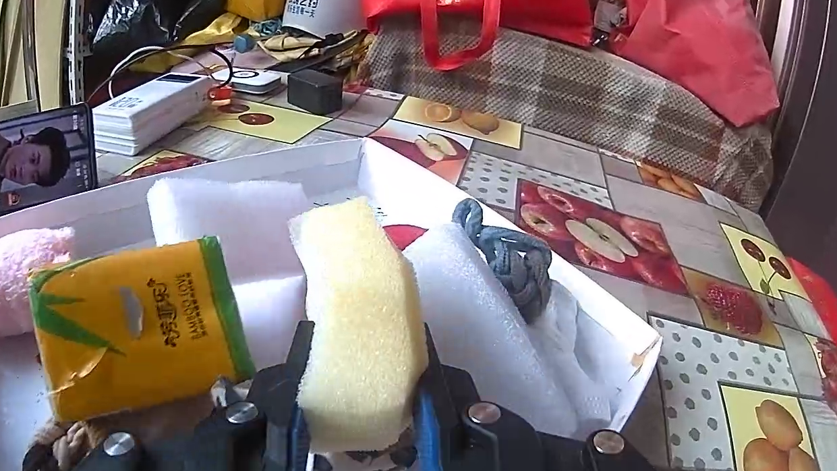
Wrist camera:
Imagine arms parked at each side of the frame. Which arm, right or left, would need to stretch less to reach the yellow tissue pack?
left
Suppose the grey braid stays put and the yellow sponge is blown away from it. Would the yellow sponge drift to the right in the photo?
no
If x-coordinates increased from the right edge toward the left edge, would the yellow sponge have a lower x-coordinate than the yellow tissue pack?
yes
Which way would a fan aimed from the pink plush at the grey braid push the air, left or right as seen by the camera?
right
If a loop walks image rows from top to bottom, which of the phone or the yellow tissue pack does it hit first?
the phone
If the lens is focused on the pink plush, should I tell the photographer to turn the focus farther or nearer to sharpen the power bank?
farther
